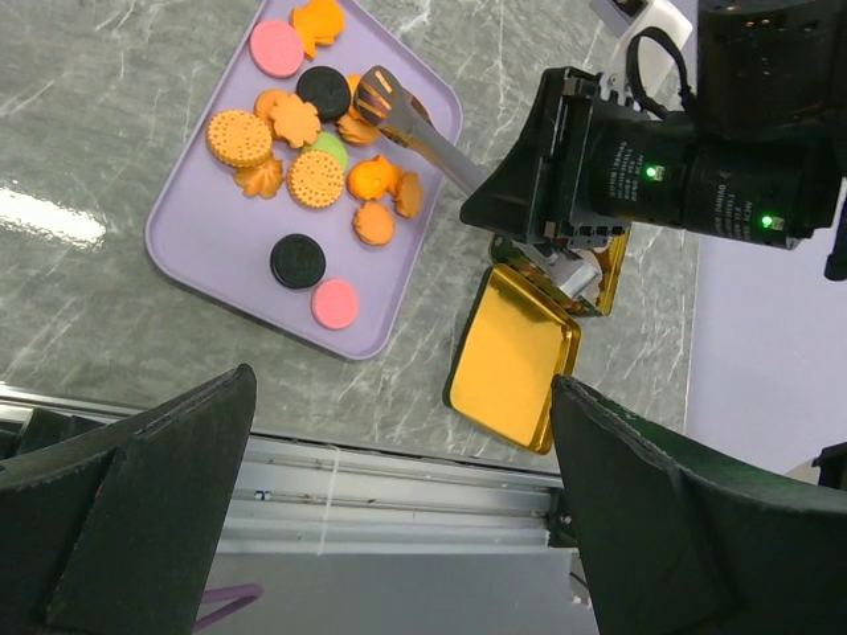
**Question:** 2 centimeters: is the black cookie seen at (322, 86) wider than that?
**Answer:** Yes.

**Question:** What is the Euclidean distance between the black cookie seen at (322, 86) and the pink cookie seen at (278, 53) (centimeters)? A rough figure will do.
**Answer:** 4 centimeters.

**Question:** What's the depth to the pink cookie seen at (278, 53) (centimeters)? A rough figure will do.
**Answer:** 43 centimeters.

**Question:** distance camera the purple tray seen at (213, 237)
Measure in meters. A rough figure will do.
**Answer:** 0.40 meters.

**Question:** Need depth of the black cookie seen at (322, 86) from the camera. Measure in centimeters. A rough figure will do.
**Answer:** 44 centimeters.

